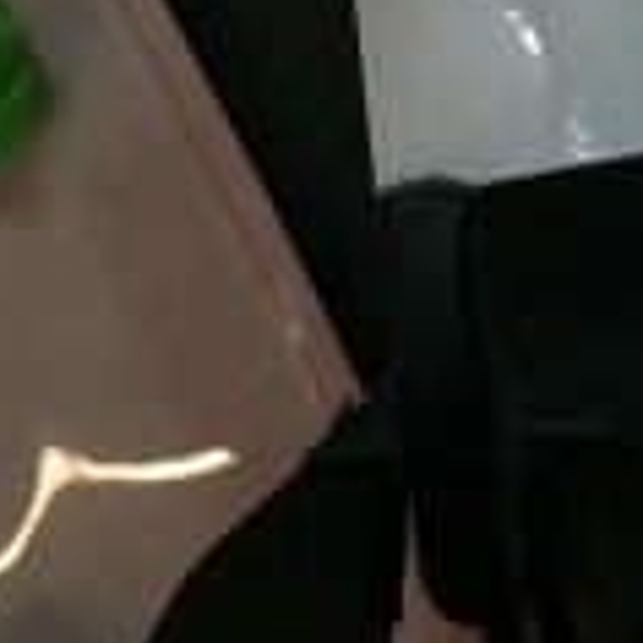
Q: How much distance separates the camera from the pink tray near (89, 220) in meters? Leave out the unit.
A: 0.198
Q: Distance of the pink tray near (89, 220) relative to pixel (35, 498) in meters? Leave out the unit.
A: 0.053
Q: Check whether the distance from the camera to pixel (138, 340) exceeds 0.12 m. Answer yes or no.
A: Yes
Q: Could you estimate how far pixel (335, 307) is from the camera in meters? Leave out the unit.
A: 0.188
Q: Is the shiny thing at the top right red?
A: No, the shiny thing at the top right is white or pale grey.
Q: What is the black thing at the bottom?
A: It looks like part of the gripper.
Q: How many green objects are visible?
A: Just one.
